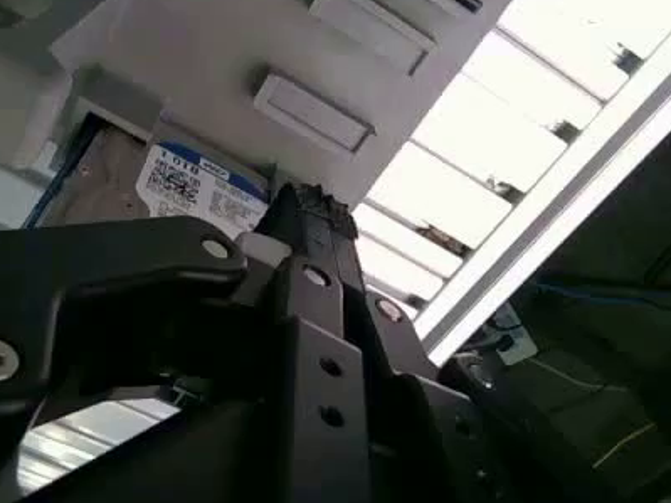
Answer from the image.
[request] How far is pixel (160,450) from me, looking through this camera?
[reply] 2.9 inches
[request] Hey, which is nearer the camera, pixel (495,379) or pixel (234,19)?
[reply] pixel (495,379)
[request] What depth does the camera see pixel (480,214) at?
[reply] 14.1 inches
